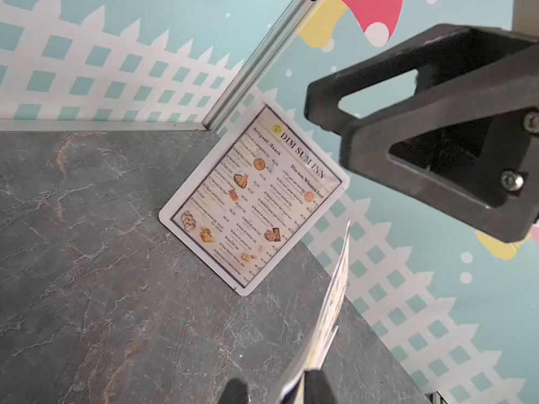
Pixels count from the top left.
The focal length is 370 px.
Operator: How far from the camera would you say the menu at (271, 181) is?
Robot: The camera is 19.6in from the menu at (271, 181).
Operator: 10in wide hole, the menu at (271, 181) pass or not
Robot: yes
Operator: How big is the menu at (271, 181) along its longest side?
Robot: It comes to about 7.9in.
